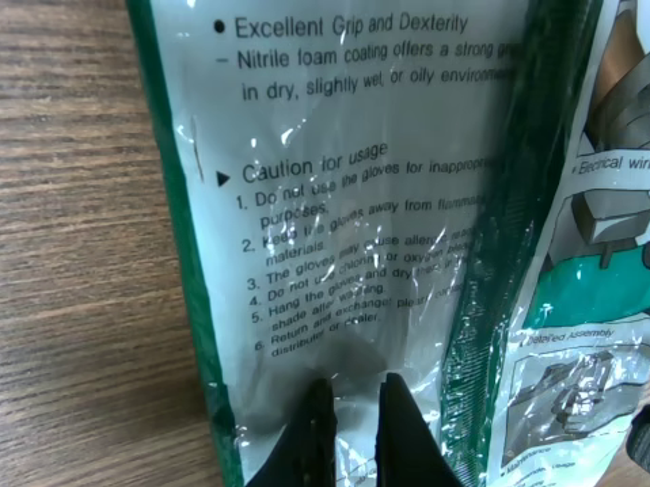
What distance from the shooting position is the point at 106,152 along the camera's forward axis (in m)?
0.065

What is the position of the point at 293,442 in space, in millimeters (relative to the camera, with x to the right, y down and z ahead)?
(-5, 31, 68)

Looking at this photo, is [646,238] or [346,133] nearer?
[346,133]

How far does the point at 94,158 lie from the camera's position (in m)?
0.065

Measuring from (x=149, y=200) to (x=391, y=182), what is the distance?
0.038m

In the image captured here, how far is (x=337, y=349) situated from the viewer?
87 mm

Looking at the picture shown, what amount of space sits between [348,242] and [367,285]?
0.037 ft

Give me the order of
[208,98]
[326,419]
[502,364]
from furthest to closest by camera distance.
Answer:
[502,364], [326,419], [208,98]

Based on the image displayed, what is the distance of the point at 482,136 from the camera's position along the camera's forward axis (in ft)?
0.237

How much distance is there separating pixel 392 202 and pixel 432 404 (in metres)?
0.056

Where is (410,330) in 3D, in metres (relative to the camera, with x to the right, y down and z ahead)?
(0.018, 0.018, 0.090)

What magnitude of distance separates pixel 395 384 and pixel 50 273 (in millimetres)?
64

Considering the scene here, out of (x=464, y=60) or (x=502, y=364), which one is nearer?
(x=464, y=60)

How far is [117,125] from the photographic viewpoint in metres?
0.064

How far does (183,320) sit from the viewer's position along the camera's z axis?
0.081 m

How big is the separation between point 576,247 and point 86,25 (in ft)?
0.328

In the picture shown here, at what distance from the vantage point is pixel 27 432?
0.256 ft

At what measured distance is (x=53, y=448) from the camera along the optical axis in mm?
81

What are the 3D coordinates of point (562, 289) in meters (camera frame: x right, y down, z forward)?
(0.057, 0.011, 0.102)

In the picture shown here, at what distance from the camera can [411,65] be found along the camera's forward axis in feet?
0.206

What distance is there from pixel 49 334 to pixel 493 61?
82mm

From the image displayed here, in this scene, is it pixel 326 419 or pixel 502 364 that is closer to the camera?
pixel 326 419

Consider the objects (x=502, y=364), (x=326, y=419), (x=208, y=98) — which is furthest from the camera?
(x=502, y=364)
